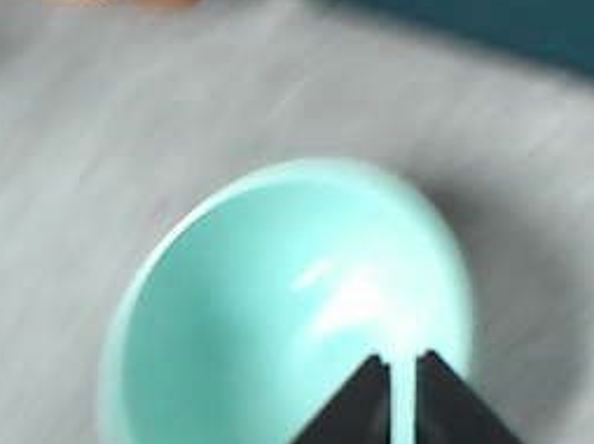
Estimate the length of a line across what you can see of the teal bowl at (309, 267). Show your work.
Physical size ≈ 12.0 cm
Edge pixels: (102, 379), (471, 304)
Apparent size = √((471 − 102)² + (379 − 304)²) = 377 px
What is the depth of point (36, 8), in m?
0.51
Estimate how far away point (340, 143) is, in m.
0.41
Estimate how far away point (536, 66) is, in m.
0.39
